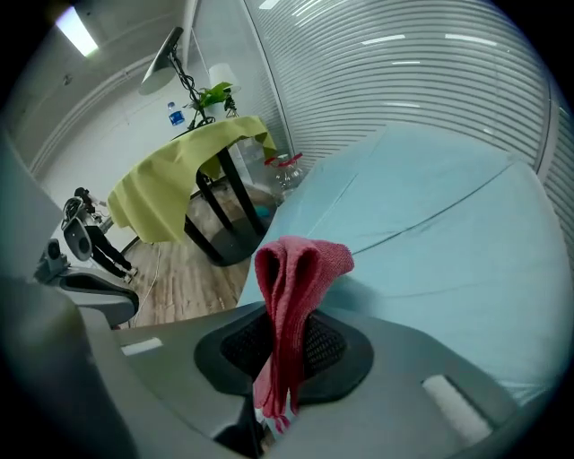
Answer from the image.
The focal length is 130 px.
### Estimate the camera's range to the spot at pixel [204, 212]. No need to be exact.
About 180 cm.

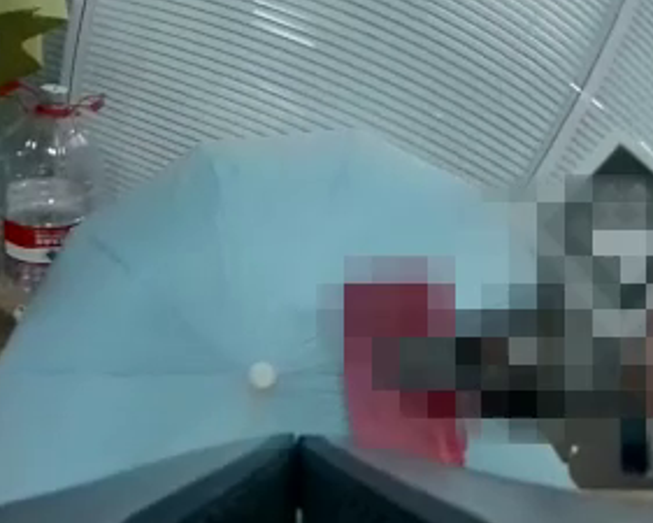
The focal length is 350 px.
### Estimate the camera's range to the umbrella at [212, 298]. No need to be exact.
About 33 cm.

